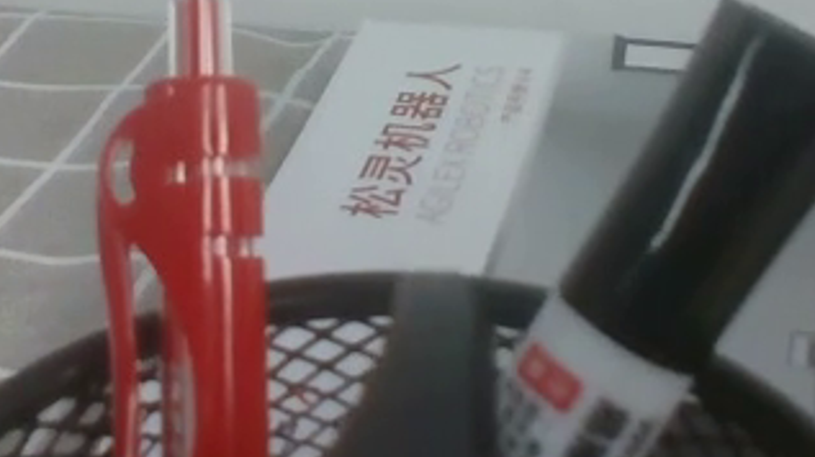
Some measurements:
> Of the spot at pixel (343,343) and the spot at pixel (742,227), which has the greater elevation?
spot at pixel (742,227)
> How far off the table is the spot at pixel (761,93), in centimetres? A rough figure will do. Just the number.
12
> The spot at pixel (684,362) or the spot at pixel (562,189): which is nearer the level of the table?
spot at pixel (562,189)
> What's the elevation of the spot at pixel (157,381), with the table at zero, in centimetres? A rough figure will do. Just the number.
9
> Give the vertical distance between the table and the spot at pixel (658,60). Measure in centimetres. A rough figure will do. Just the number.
0
